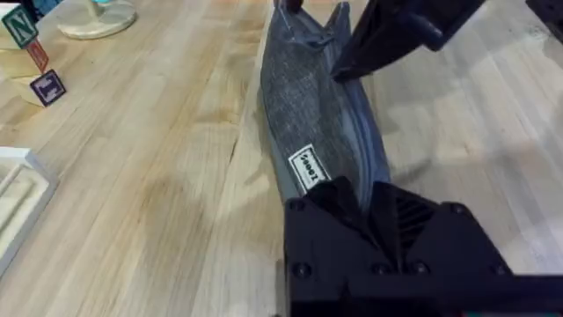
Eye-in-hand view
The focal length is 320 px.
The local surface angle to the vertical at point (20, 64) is 1 deg.
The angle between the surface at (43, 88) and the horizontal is 90 deg.
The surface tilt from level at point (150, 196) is 0 deg.
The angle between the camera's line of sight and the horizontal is 49 deg.
